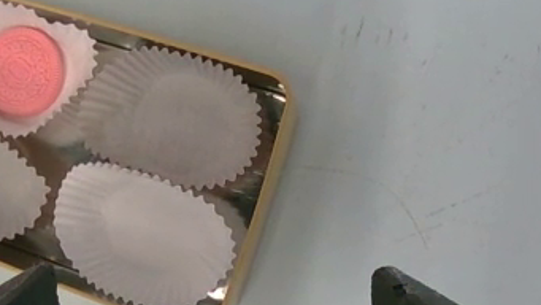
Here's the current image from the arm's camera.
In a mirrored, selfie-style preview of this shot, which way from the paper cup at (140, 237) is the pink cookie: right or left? right
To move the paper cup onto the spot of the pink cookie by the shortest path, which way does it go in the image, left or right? left
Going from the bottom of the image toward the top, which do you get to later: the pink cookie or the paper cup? the pink cookie
